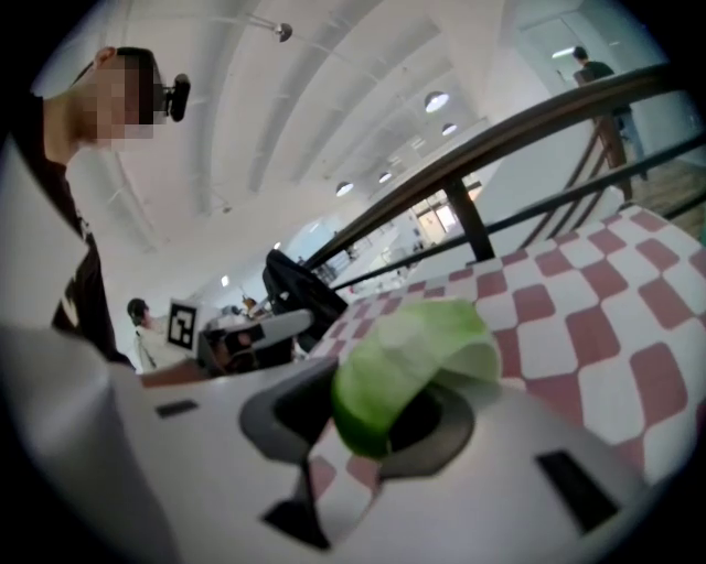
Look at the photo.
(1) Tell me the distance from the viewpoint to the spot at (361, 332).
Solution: 47.6 centimeters
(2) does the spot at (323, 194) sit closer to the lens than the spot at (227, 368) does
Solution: nope
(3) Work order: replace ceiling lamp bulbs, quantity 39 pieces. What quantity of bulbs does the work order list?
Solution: The work order lists 39 pieces.
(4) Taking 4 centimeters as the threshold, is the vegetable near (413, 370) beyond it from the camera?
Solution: yep
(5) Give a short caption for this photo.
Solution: Gripper holding a green item indoors
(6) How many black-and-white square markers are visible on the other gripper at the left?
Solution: One black-and-white square marker is visible there.
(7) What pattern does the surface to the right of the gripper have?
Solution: It has a checkered pattern of dull red and white shapes.
